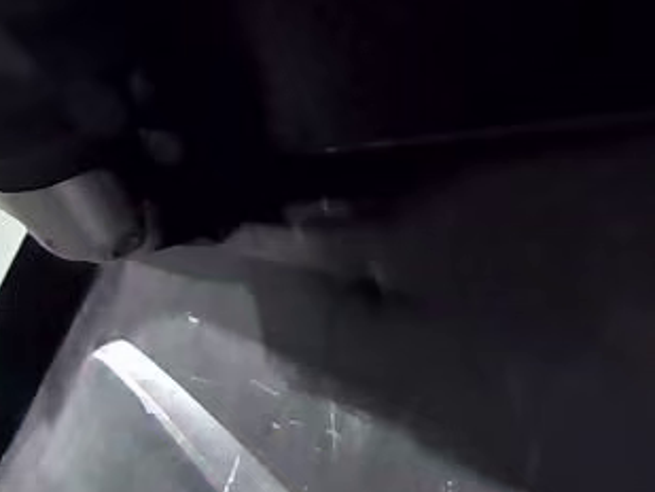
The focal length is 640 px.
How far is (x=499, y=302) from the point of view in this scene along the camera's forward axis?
0.175 ft

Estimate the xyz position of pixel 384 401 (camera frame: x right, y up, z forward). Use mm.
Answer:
(5, -14, 60)

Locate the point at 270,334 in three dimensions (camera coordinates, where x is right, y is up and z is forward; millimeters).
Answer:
(-7, -11, 79)

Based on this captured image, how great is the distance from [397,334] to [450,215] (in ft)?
0.041

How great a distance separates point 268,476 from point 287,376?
11mm

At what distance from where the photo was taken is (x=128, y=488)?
9.3cm

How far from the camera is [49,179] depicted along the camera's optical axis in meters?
0.075

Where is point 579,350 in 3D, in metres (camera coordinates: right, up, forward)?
(0.018, -0.008, 0.046)

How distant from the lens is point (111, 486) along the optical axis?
0.320 ft

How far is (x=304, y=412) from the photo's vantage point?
6.8cm

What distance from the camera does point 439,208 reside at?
0.062 metres

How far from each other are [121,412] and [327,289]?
0.169ft

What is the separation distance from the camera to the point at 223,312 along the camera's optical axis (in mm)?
89

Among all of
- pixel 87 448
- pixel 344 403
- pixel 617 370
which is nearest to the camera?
pixel 617 370

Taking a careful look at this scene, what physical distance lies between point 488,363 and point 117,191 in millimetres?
56

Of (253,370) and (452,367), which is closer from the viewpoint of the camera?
(452,367)

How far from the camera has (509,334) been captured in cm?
5.1

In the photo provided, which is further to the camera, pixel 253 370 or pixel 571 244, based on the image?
pixel 253 370

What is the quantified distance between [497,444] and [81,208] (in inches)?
2.40

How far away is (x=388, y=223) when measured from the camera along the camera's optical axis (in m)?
0.067

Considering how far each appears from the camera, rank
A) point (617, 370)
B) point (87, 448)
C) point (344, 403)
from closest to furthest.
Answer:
point (617, 370) < point (344, 403) < point (87, 448)

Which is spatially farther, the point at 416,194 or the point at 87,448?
the point at 87,448
